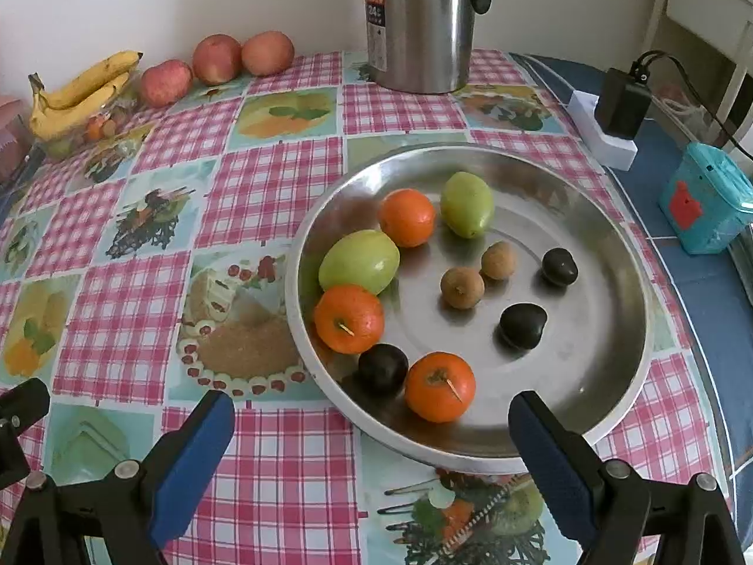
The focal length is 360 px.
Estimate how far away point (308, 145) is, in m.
0.320
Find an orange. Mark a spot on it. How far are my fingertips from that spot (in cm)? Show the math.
Where the fingertips would meet: at (372, 394), depth ≈ 12.9 cm
Orange: at (407, 213), depth ≈ 22.5 cm
Ahead = object depth - fingertip depth = 22.5 - 12.9 = 9.6 cm
Right of the fingertips ≈ 2.4 cm
Down from the fingertips ≈ -8.9 cm
Distance = √(ahead² + right² + down²) = √(9.6² + 2.4² + (-8.9)²) = 13.3 cm
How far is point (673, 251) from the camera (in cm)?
24.0
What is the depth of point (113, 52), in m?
0.370
